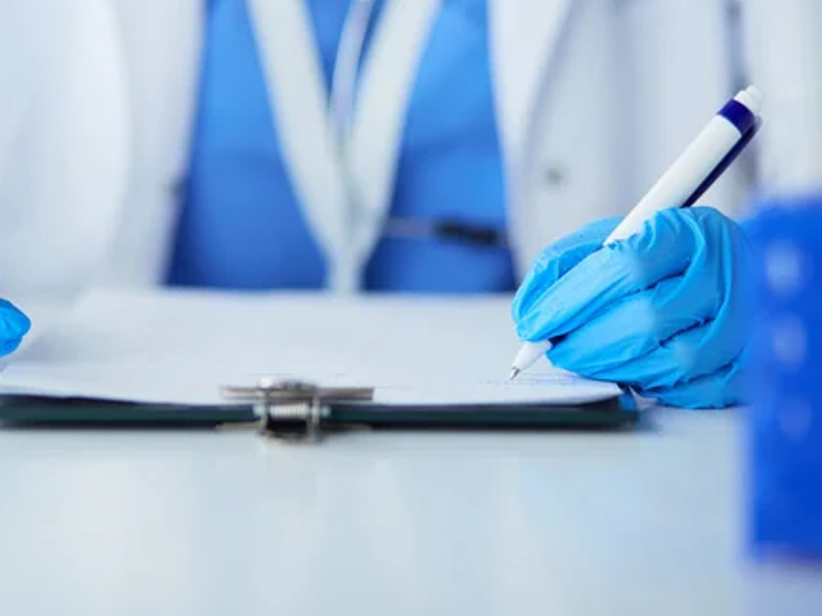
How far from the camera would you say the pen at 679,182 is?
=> 71.4 centimetres
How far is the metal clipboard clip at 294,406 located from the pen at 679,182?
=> 16.0 centimetres
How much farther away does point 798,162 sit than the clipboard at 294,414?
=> 25.2 centimetres
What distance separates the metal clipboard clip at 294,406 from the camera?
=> 68.0 centimetres
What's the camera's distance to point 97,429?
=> 69.0 centimetres
